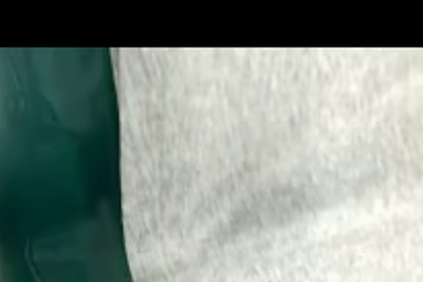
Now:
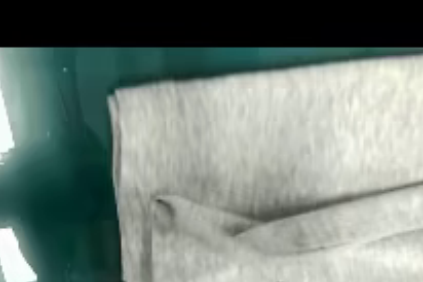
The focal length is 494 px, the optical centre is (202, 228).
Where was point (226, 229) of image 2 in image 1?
moved
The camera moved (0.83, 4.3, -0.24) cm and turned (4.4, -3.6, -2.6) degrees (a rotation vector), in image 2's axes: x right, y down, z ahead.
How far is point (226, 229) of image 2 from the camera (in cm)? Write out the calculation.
Same point in image 1: it moved, so can't triangulate
Depth by eye ≈ 21.7 cm
